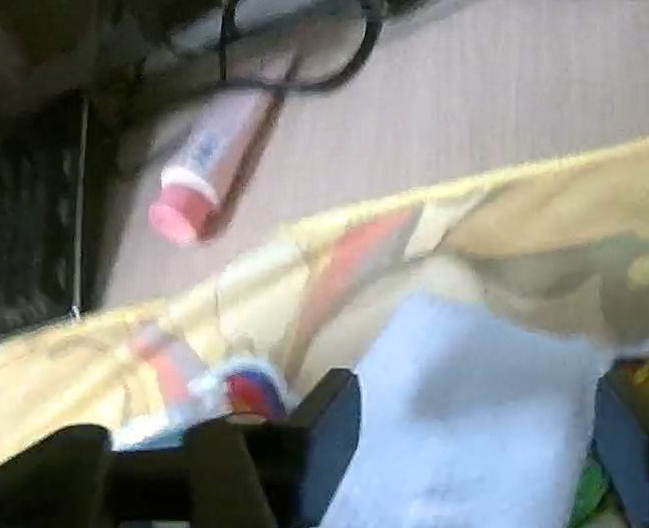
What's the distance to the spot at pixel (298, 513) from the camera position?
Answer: approx. 101 millimetres
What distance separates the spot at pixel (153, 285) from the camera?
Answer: approx. 384 millimetres
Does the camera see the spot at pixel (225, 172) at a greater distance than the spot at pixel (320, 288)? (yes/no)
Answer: yes
